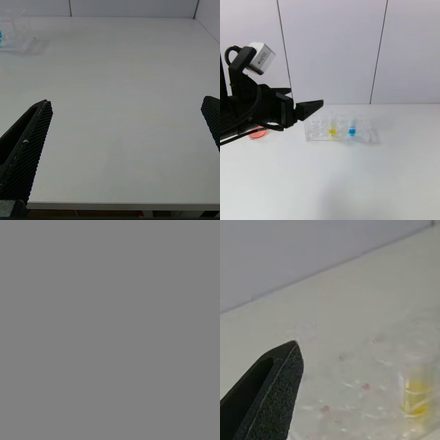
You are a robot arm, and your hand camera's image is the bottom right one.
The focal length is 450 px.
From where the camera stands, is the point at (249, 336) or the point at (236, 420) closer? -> point at (236, 420)
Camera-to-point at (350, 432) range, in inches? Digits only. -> 16
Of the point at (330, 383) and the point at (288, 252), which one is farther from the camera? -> point at (288, 252)
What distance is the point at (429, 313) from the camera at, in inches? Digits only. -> 20
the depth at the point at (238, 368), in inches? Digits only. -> 19
